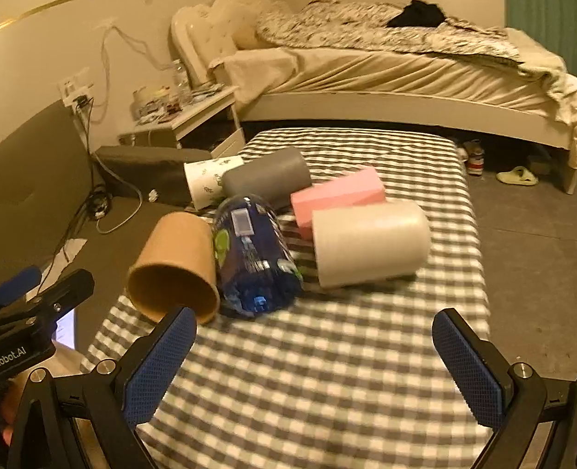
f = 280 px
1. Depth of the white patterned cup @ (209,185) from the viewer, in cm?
36.0
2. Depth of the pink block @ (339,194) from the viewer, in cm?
27.8
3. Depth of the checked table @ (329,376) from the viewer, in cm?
20.2
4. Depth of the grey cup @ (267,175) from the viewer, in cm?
32.4
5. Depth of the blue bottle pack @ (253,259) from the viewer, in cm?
22.1
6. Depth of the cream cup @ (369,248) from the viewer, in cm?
22.3
